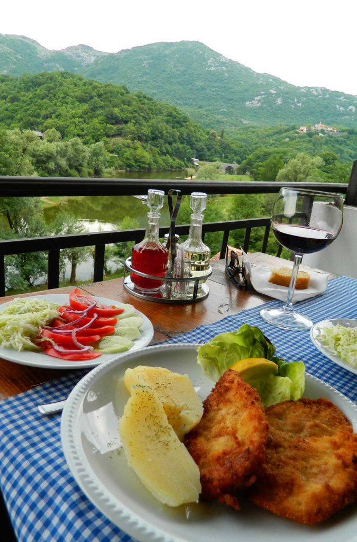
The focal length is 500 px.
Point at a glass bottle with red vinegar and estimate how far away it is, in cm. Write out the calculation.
Position in the image: (150, 249)
Edge pixels: (146, 291), (156, 190)
Size in the image = sqrt((156 - 146)^2 + (291 - 190)^2) = 101 px
True size ≈ 16.1 cm
Depth = focal length * true size / size in the image = 500 * 16.1 / 101 = 79.7 cm
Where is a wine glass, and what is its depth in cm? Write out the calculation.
Position in the image: (302, 238)
Edge pixels: (283, 327), (313, 190)
Size in the image = sqrt((313 - 283)^2 + (327 - 190)^2) = 140 px
True size ≈ 20.1 cm
Depth = focal length * true size / size in the image = 500 * 20.1 / 140 = 71.8 cm
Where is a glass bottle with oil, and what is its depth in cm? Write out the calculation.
Position in the image: (196, 240)
Edge pixels: (197, 192), (199, 285)
Size in the image = sqrt((199 - 197)^2 + (285 - 192)^2) = 93 px
True size ≈ 15.4 cm
Depth = focal length * true size / size in the image = 500 * 15.4 / 93 = 82.8 cm
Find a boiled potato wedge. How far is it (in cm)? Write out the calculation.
Position in the image: (157, 450)
Edge pixels: (131, 388), (183, 503)
Size in the image = sqrt((183 - 131)^2 + (503 - 388)^2) = 126 px
True size ≈ 9.1 cm
Depth = focal length * true size / size in the image = 500 * 9.1 / 126 = 36.1 cm
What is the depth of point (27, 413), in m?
0.469
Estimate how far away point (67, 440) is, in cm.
38.0
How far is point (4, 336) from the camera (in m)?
0.552
